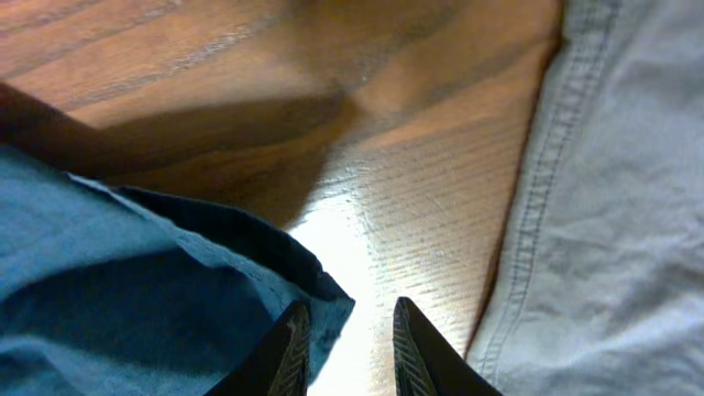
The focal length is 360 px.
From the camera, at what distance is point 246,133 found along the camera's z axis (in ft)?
0.447

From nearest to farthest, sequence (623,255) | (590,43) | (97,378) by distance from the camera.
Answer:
(590,43)
(97,378)
(623,255)

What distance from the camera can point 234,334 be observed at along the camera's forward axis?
0.147m

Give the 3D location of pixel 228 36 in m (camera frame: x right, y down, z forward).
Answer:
(-0.041, -0.054, 0.121)

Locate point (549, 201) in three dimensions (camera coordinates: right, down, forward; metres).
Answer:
(0.085, 0.002, 0.150)

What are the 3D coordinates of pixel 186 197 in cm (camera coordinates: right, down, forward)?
(-6.7, 0.0, 14.7)

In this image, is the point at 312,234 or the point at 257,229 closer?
the point at 257,229

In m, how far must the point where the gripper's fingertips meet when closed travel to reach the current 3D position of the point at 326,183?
0.066

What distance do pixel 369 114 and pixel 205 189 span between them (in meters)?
0.073

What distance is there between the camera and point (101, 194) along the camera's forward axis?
138 mm

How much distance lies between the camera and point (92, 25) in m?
0.117

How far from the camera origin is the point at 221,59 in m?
0.124

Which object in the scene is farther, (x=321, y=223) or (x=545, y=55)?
(x=321, y=223)

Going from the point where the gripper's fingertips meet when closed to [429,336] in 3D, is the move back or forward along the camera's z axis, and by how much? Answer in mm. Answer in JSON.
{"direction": "back", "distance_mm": 24}

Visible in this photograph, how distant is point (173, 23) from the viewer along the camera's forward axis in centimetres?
11.8

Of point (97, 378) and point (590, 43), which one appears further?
point (97, 378)

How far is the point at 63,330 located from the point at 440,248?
16.1 centimetres

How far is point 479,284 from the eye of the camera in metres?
0.175

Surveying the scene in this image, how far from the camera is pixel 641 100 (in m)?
0.129

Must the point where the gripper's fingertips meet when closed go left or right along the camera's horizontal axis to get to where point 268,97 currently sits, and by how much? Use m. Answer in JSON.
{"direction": "left", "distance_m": 0.029}

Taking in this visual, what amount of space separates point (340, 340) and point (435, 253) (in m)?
0.071

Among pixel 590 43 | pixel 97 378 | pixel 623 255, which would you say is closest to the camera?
pixel 590 43

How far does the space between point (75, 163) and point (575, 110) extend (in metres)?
0.192

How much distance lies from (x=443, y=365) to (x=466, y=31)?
109 millimetres

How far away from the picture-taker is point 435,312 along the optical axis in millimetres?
182

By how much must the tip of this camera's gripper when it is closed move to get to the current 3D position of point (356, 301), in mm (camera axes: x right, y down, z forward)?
(4, 17, 82)
